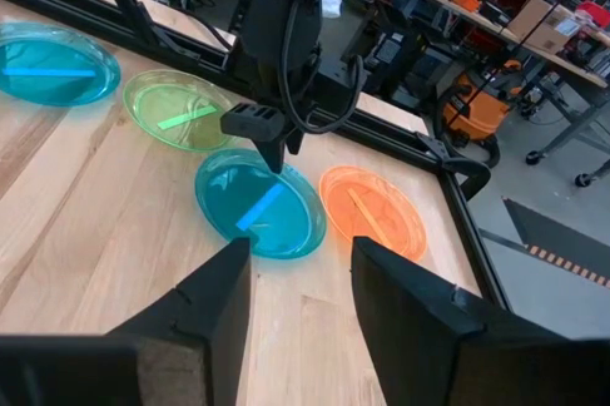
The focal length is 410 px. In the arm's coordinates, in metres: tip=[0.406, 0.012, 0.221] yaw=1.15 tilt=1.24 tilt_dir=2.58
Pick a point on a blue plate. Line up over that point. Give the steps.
Blue plate: pixel (259, 204)
Spot straight below the gripper: below the picture
Offset right in the picture ≈ 0.076 m
Offset up in the picture ≈ 0.256 m
Picture right, in the arm's axes = (cos(yaw), sin(yaw)) = (cos(1.15), sin(1.15)) = (0.408, 0.913)
Picture up, in the arm's axes = (-sin(yaw), cos(yaw)) = (-0.913, 0.408)
Move = offset right · picture right + offset up · picture up = 0.076 · (0.408, 0.913) + 0.256 · (-0.913, 0.408) = (-0.203, 0.174) m
Goal = tip + move = (0.406, 0.012) + (-0.203, 0.174) = (0.203, 0.186) m
Length of the move = √((-0.203)² + 0.174²) = 0.267 m
Lined up before the move (within 0.02 m)? 0.267 ≥ 0.02, so no
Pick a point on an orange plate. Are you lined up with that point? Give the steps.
Orange plate: pixel (371, 211)
Spot straight below the gripper: below the picture
Offset right in the picture ≈ 0.233 m
Offset up in the picture ≈ 0.306 m
Picture right, in the arm's axes = (cos(yaw), sin(yaw)) = (cos(1.15), sin(1.15)) = (0.408, 0.913)
Picture up, in the arm's axes = (-sin(yaw), cos(yaw)) = (-0.913, 0.408)
Move = offset right · picture right + offset up · picture up = 0.233 · (0.408, 0.913) + 0.306 · (-0.913, 0.408) = (-0.184, 0.338) m
Goal = tip + move = (0.406, 0.012) + (-0.184, 0.338) = (0.222, 0.350) m
Length of the move = √((-0.184)² + 0.338²) = 0.385 m
Lined up (within 0.02 m)? 0.385 ≥ 0.02, so no
